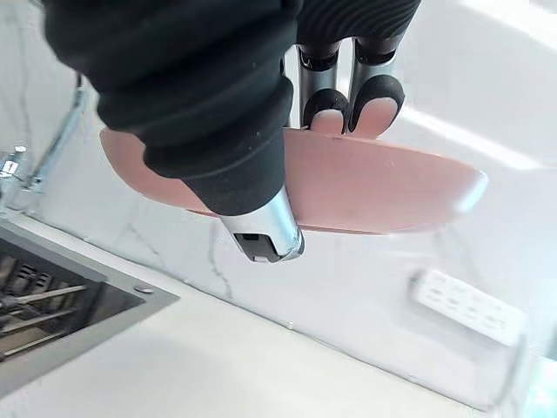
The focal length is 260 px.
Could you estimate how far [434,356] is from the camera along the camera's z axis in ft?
1.50

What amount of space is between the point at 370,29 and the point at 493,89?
1.897 ft

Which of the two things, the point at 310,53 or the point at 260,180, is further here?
the point at 310,53

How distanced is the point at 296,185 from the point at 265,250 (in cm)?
2.8

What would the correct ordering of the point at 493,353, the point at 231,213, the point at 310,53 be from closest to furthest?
the point at 231,213
the point at 310,53
the point at 493,353

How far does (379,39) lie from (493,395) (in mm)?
620

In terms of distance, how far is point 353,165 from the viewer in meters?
0.09

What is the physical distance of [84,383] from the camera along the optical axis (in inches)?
6.95

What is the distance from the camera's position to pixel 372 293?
47.0 cm

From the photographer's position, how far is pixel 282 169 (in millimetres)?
74

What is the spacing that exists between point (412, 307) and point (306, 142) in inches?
18.87

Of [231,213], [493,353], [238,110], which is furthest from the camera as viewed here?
[493,353]

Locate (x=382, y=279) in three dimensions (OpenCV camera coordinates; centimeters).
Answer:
(19.9, 10.8, 47.0)

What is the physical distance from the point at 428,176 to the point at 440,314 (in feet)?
1.55

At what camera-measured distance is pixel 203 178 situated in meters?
0.06

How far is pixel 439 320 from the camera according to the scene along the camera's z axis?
1.507 ft

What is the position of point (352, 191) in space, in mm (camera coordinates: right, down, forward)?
(30, -11, 97)

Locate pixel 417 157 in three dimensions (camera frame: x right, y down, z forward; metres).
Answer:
(0.052, -0.022, 0.093)

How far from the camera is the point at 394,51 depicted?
0.12m

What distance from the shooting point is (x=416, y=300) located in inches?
18.26

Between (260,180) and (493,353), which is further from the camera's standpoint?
(493,353)

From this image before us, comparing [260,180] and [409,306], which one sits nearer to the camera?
[260,180]

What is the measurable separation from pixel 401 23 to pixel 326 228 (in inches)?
3.00
